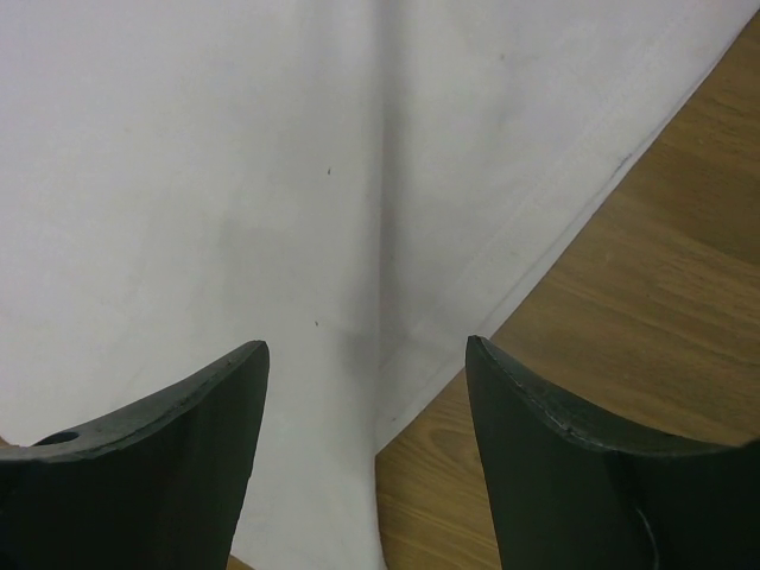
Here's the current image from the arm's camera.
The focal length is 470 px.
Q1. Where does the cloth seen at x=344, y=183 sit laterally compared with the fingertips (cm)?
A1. 1.0 to the left

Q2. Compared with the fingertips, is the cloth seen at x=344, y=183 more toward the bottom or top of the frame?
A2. top

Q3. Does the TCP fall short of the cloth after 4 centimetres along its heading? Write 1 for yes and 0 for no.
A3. 1

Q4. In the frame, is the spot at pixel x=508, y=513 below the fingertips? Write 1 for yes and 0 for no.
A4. 1

